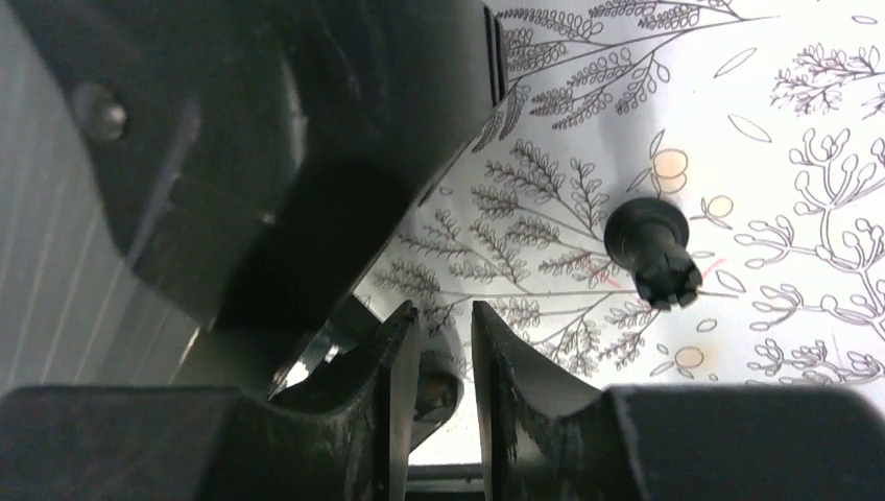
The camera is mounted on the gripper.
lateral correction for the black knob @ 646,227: right
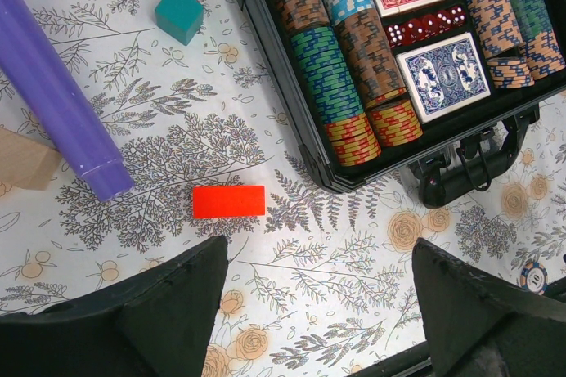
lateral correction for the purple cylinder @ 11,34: left
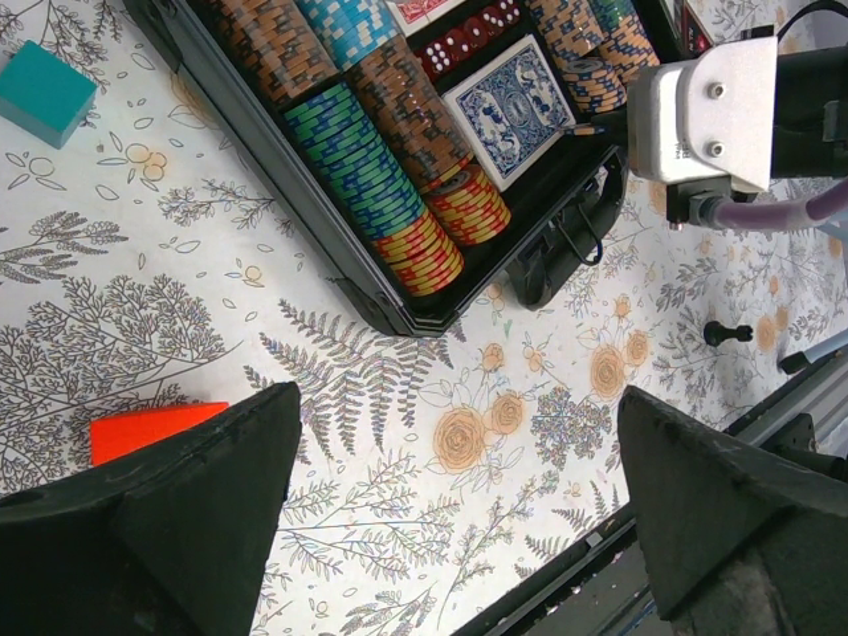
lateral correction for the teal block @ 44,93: left
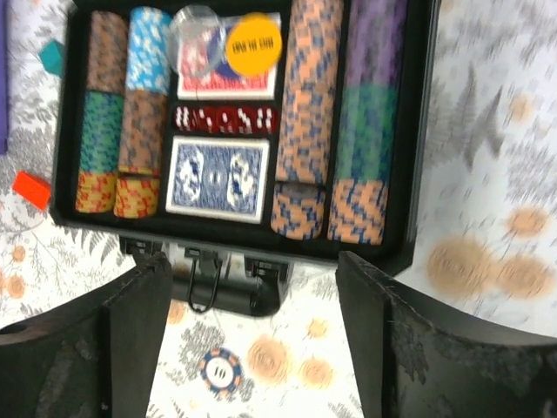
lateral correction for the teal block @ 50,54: left
